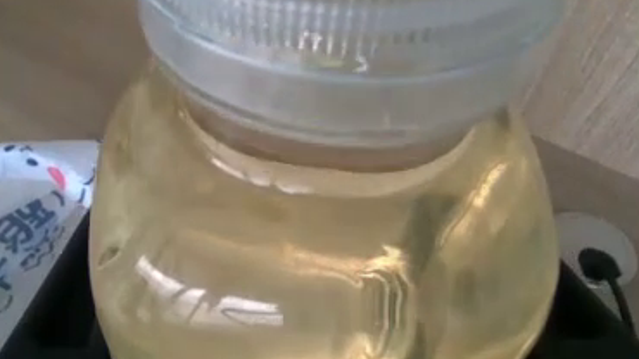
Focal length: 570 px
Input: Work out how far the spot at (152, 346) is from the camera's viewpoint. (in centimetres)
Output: 6.7 cm.
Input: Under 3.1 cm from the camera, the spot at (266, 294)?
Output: No.
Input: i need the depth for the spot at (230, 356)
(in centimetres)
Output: 6.6 cm.
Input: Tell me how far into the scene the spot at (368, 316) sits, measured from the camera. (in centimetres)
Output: 7.0 cm.
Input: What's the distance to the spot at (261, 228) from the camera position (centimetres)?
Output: 7.0 cm.
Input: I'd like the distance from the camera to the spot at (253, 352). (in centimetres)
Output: 6.7 cm.
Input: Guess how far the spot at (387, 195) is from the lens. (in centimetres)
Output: 7.4 cm.
